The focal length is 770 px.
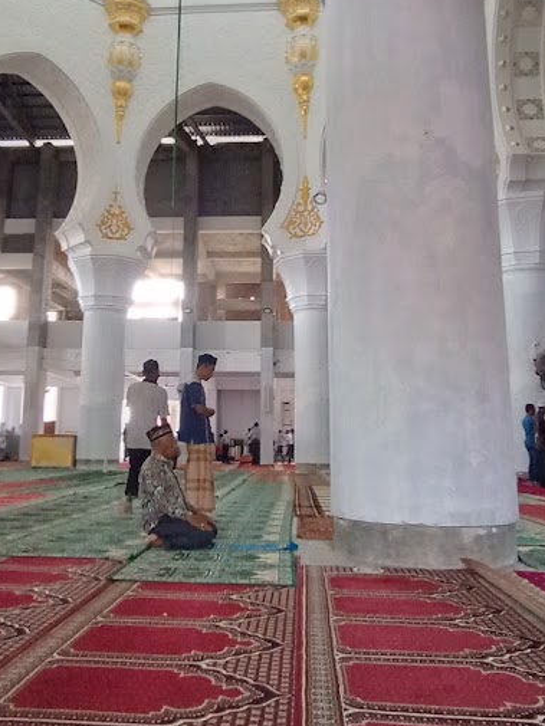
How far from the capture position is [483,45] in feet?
11.5

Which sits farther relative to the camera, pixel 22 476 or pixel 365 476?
pixel 22 476

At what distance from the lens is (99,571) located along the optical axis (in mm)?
2981

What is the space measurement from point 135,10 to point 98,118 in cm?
172

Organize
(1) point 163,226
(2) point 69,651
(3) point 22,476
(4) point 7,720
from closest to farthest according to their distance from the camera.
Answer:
(4) point 7,720 < (2) point 69,651 < (3) point 22,476 < (1) point 163,226

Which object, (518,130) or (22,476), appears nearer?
(518,130)

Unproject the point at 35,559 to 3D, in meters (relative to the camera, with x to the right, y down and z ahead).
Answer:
(-0.99, 0.80, 3.21)

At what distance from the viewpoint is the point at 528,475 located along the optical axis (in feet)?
30.9

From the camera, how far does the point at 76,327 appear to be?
1780 centimetres

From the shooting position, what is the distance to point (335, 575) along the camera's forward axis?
2.99m

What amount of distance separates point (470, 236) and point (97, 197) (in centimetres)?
807

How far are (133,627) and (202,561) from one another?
1.17 meters

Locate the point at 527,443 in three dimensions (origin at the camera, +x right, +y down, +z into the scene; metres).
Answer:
(2.81, 0.85, 8.91)

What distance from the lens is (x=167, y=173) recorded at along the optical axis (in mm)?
18622

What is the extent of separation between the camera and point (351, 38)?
3407mm

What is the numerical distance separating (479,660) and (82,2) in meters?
10.9

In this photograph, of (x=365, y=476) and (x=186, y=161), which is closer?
(x=365, y=476)

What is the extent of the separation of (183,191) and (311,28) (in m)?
7.80

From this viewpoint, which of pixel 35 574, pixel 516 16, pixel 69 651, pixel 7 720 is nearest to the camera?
pixel 7 720

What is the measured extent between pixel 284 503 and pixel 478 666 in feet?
14.3

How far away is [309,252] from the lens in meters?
10.5

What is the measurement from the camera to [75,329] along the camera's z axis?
17772 millimetres

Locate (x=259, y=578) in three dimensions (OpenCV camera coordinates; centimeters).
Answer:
(-6, 77, 288)
